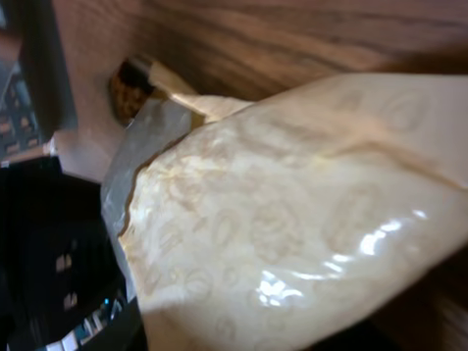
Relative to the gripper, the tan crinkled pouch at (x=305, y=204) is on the right.
